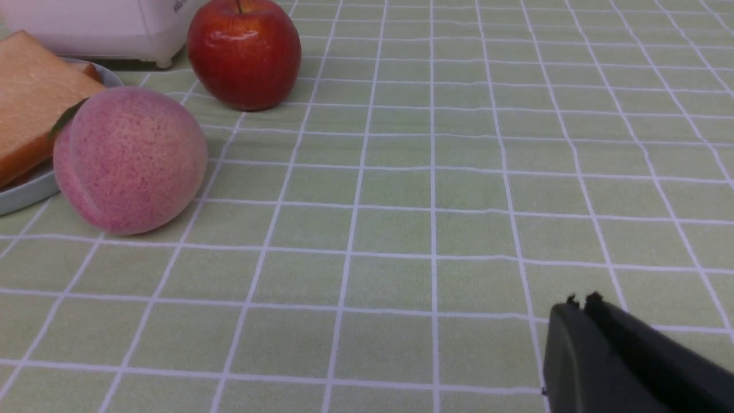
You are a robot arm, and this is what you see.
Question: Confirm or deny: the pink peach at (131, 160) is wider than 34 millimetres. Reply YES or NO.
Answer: YES

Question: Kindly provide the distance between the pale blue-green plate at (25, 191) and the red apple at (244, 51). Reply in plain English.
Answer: About 159 millimetres, straight-line.

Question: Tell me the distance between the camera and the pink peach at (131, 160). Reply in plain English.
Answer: Estimated at 262 millimetres.

